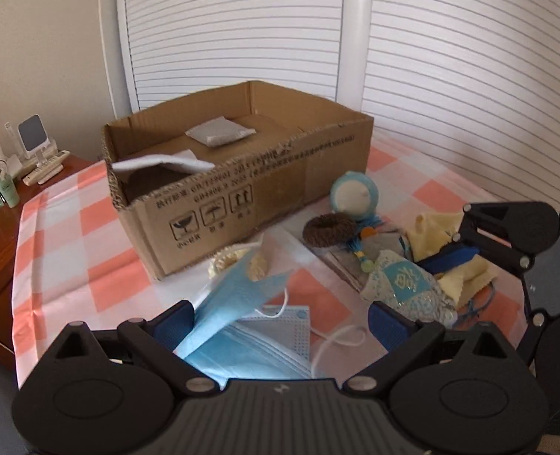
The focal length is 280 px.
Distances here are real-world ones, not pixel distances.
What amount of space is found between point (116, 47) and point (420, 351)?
104.3 centimetres

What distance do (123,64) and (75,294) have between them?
0.877 metres

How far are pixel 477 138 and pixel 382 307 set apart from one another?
44.5cm

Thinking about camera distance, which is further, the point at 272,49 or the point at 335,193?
the point at 272,49

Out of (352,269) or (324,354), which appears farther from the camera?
(352,269)

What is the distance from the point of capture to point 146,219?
0.162 metres

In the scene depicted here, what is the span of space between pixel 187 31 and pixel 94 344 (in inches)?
29.58

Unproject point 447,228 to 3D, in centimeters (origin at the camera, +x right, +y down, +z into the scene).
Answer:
(15.4, 0.0, 22.0)

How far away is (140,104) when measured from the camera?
79.5cm

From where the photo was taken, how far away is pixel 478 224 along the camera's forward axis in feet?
0.529

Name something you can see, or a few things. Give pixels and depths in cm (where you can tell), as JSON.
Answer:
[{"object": "blue face mask", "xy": [244, 297]}, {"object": "yellow cloth", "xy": [465, 278]}, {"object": "brown scrunchie", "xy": [329, 231], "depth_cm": 21.8}, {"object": "round blue plush toy", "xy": [353, 192], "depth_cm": 22.8}, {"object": "open cardboard box", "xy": [269, 182], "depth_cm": 21.5}, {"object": "desk", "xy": [110, 264], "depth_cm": 21.3}]

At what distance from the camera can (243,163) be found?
0.618 ft

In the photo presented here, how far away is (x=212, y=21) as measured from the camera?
508mm

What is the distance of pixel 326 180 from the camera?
0.854 ft

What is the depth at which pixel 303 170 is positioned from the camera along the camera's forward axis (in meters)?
0.232

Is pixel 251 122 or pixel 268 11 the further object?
pixel 268 11

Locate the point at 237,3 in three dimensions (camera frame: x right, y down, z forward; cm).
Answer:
(-9.4, -49.7, 45.4)

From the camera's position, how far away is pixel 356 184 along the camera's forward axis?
0.746 ft
